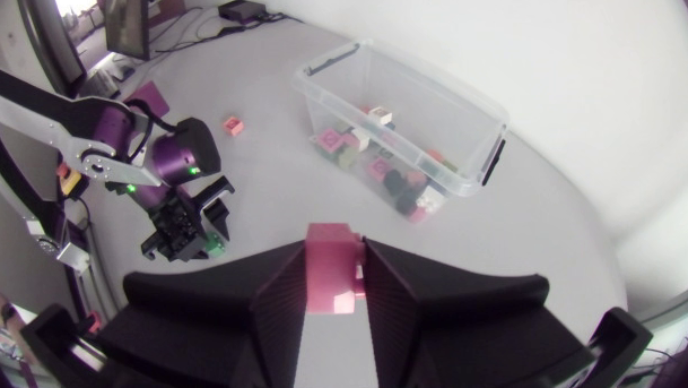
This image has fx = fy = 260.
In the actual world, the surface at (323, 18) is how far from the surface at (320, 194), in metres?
0.663 m
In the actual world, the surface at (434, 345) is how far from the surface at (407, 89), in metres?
0.436 m
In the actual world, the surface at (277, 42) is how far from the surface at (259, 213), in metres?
0.597 m
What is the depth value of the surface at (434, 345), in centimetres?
3.8 cm
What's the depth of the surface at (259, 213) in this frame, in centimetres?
40.9 cm
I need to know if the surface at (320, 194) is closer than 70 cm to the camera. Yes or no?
yes
